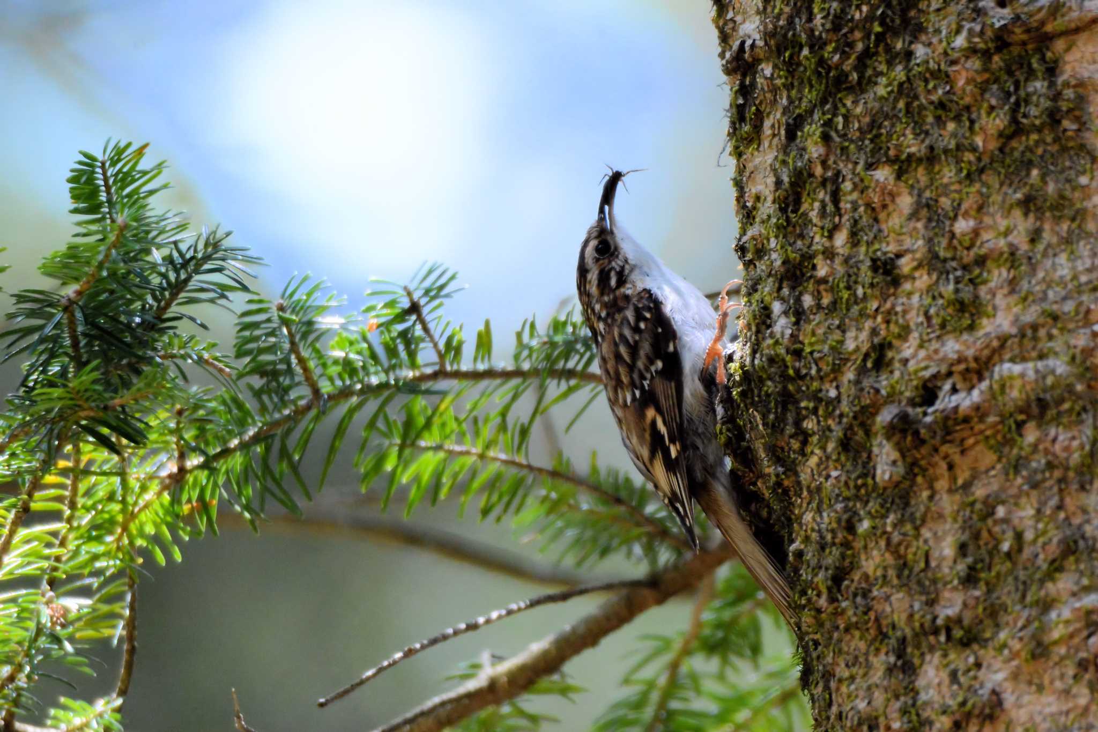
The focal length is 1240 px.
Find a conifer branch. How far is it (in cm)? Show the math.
Pixel: (335, 399)
Edge pixels: (124, 523), (585, 373)
Size in pixels = √((585 - 124)² + (523 - 373)²) = 485 px
Actual size ≈ 10.9 cm
Depth = focal length × actual size / size in pixels = 1240 × 10.9 / 485 = 27.9 cm
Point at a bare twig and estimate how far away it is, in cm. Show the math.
Pixel: (418, 541)
Edge pixels: (217, 518), (590, 577)
Size in pixels = √((590 - 217)² + (577 - 518)²) = 378 px
Actual size ≈ 13.0 cm
Depth = focal length × actual size / size in pixels = 1240 × 13.0 / 378 = 42.6 cm
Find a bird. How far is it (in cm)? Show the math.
Pixel: (665, 382)
Edge pixels: (605, 178), (789, 622)
Size in pixels = √((789 - 605)² + (622 - 178)²) = 481 px
Actual size ≈ 13.1 cm
Depth = focal length × actual size / size in pixels = 1240 × 13.1 / 481 = 33.8 cm
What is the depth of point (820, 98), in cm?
23.4
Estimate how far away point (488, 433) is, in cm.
31.8
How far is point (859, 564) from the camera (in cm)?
21.8
